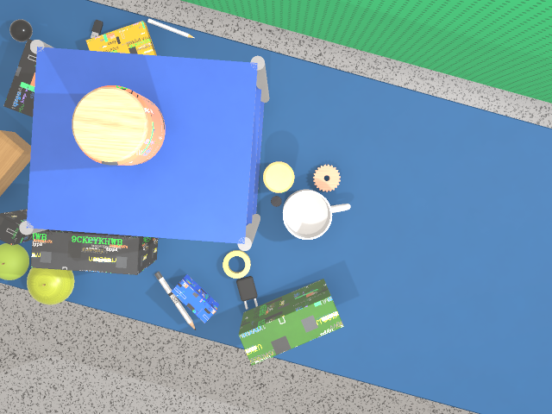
From this vantage point, how far off is the plug at column 247, row 290? Use m. Roughly is fine.
1.5 m
Which of the box at column 92, row 252 and the spot at pixel column 164, row 75 is the camera farther from?
the box at column 92, row 252
Tell me which of the spot at pixel column 251, row 291 and the spot at pixel column 19, row 300 is more distant from the lens.
the spot at pixel column 19, row 300
